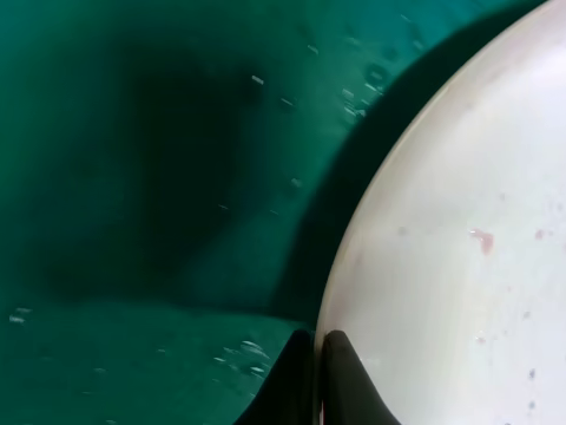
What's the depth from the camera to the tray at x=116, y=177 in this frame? Around 9.4 centimeters
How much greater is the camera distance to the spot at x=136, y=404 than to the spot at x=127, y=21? Around 2.3 centimeters
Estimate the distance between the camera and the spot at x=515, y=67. Around 9.4 centimeters
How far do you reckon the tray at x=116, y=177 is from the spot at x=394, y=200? Around 6.8 centimeters
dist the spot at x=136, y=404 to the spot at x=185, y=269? Around 4.3 centimeters
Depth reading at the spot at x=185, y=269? Around 10.1 centimeters
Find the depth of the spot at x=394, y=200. Around 9.7 centimeters
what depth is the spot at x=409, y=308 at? Around 10.1 centimeters
